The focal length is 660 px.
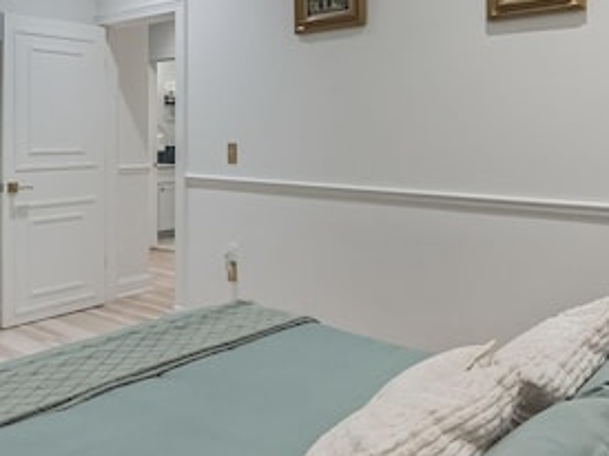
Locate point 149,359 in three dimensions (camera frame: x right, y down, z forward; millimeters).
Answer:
(-444, 362, 1879)

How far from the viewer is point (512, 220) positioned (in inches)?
115

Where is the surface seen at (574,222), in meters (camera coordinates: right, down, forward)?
(1.05, -0.04, 2.77)

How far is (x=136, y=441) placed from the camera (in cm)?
146

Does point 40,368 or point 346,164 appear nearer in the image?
point 40,368

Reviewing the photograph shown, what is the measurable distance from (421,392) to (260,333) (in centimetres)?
111

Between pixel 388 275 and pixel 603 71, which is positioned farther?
pixel 388 275

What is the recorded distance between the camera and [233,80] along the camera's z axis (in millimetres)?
3769

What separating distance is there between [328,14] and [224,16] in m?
0.76

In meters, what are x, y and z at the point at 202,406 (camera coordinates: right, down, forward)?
(-0.25, 0.42, 1.64)

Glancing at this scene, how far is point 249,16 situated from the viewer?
3.63 metres

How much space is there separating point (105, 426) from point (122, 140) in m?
3.70

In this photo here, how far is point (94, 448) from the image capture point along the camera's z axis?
1418 millimetres

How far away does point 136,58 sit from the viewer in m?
4.88

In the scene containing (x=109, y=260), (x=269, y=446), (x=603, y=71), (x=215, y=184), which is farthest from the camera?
(x=109, y=260)

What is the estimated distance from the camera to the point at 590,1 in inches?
103

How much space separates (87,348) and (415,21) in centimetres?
208

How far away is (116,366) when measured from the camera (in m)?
1.82

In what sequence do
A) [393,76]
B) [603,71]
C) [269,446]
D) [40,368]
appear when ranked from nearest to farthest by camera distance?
[269,446] → [40,368] → [603,71] → [393,76]

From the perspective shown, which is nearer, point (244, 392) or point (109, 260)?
point (244, 392)

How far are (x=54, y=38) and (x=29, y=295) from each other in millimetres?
1699

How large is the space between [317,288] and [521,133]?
4.29ft

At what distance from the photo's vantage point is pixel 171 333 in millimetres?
2105
